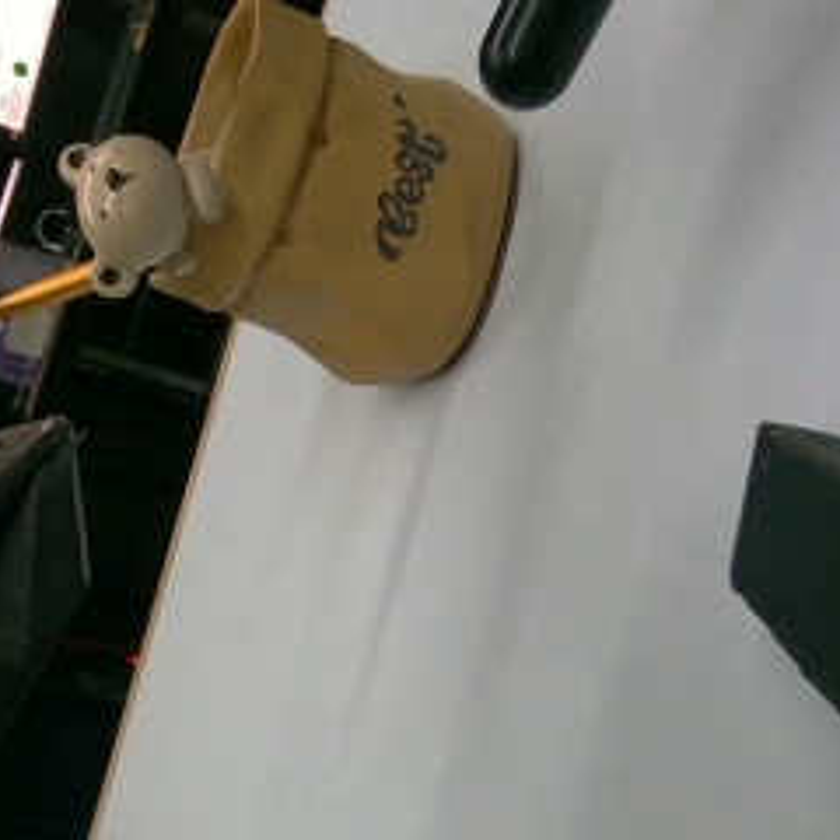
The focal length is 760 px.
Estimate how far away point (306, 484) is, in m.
0.275
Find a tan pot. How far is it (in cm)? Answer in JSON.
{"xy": [365, 152], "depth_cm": 17.7}
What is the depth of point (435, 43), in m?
0.275
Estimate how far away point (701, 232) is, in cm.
13.9
